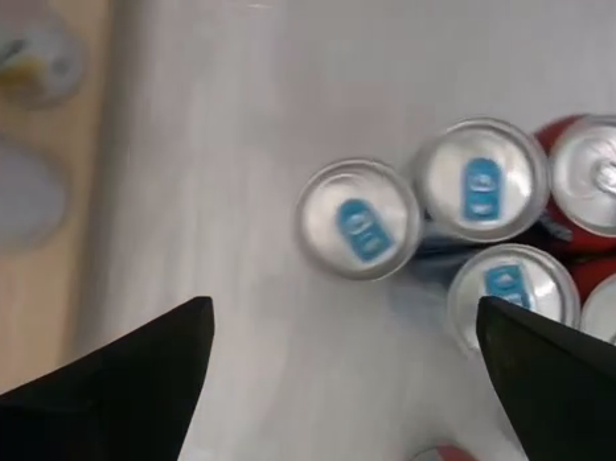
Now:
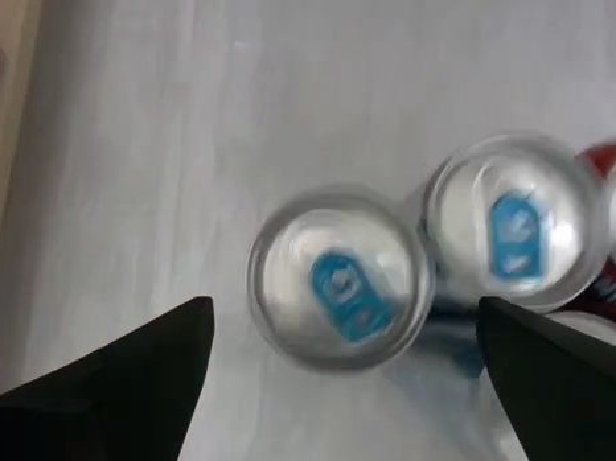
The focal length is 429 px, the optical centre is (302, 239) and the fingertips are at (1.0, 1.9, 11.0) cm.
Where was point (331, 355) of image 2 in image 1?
[349, 269]
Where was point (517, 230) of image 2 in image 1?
[483, 186]
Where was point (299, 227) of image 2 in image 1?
[327, 186]
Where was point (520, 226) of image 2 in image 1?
[485, 183]
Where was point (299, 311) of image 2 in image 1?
[327, 240]
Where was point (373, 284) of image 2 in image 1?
[380, 224]
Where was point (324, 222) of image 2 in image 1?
[345, 182]
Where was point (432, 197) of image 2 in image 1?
[423, 163]
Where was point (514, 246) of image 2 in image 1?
[480, 197]
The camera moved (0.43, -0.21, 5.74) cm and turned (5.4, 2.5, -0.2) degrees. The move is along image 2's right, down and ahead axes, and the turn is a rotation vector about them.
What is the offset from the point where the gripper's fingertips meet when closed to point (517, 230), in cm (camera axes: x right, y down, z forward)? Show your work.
Match in image 1: (483, 186)
Lens distortion: small
With the camera's turn undone = (483, 186) rotated by (-5.4, -2.5, 0.2) degrees = (460, 228)
Shift in x = 460 - 517 = -57 px
Pixels from centre = 460 - 302 = 158 px
Depth = (focal length * move right - pixels from centre * move ahead) / shift = (429 * 0.43 - 158 * 5.74) / (-57) = (184.47 - 906.92) / (-57) = -722.45 / (-57) = 12.7 cm
Right of the camera = (x - centre x) * depth / focal length = (517 - 302) * 12.7 / 429 = 6.4 cm
Down from the camera = (y - centre y) * depth / focal length = (230 - 239) * 12.7 / 429 = -0.3 cm
Offset = (right, down, depth) - fingertips = (6.4, -0.3, 12.7) - (1.0, 1.9, 11.0) = (5.4, -2.2, 1.7) cm
Is that point where the fingertips would close? no
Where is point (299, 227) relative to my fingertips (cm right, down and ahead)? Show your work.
Match in image 1: (327, 186)
Lens distortion: small, but there's too little parallax to triangulate reliably
Estimated depth ≈ 12.7 cm
Right of the camera = (x - centre x) * depth / focal length = (299 - 302) * 12.7 / 429 = -0.1 cm
Down from the camera = (y - centre y) * depth / focal length = (227 - 239) * 12.7 / 429 = -0.4 cm
Offset = (right, down, depth) - fingertips = (-0.1, -0.4, 12.7) - (1.0, 1.9, 11.0) = (-1.1, -2.3, 1.7) cm
Is that point where the fingertips would close? no
